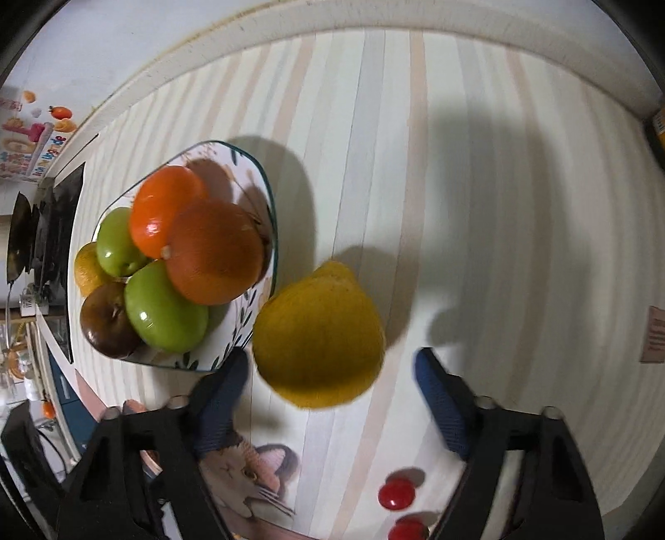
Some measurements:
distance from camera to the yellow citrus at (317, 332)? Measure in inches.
3.7
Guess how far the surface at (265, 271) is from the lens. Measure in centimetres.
13.7
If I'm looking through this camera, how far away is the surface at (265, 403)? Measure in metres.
0.165
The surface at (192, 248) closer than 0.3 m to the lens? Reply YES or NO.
YES
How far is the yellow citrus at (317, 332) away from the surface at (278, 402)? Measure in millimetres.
99
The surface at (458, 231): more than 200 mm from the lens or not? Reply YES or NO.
NO
